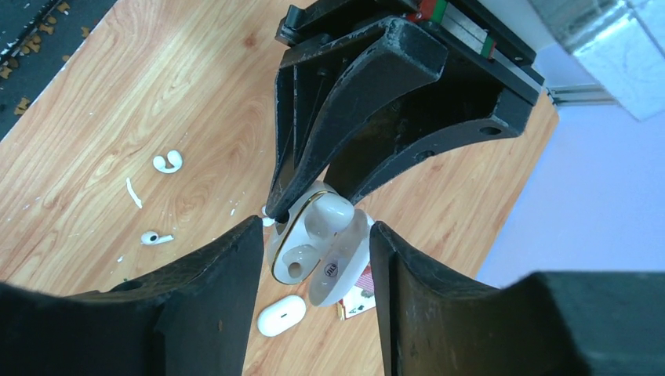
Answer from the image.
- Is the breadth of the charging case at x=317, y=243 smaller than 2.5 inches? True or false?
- True
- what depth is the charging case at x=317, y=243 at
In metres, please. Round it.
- 0.16 metres, roughly.
